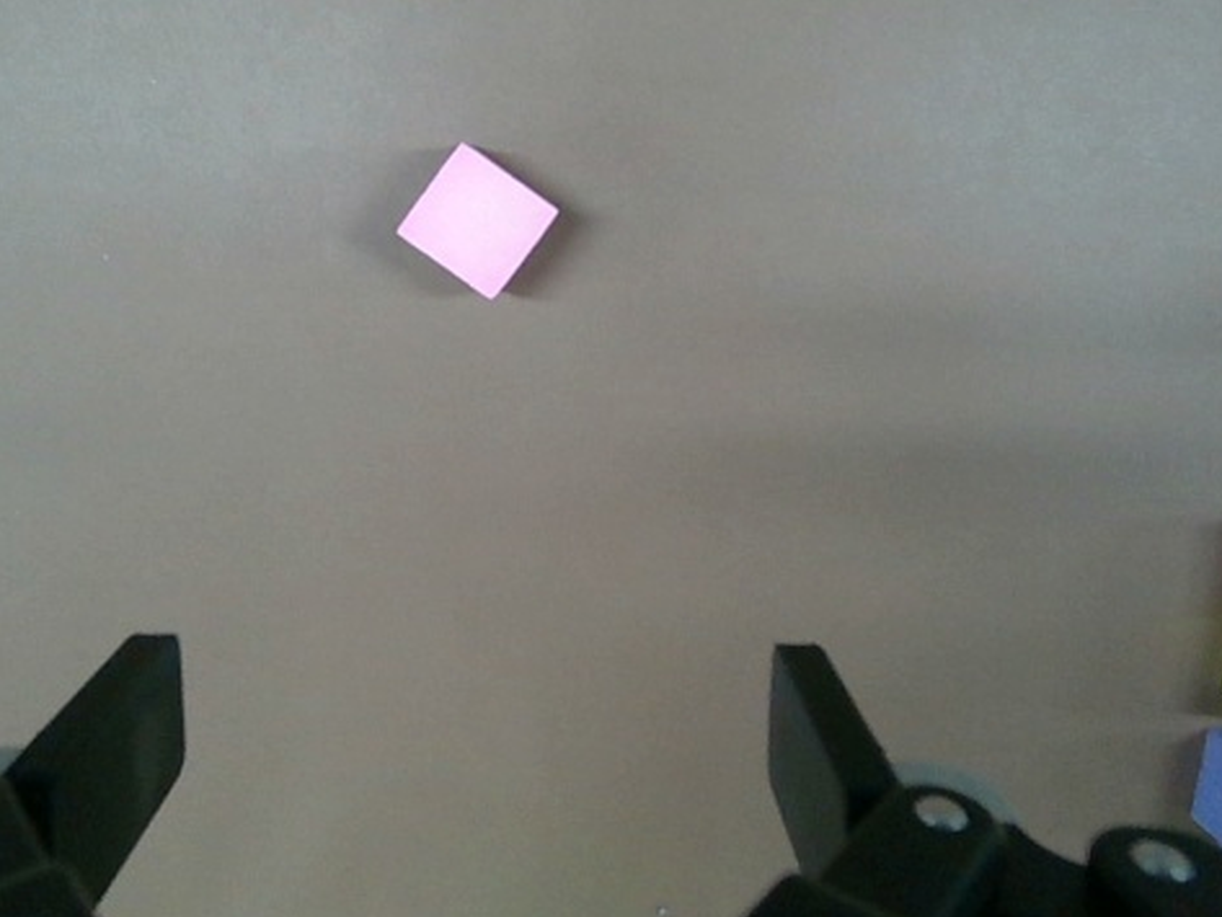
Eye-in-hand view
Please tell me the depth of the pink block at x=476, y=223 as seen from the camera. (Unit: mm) 531mm
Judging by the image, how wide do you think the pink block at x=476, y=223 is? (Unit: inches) 2.5in
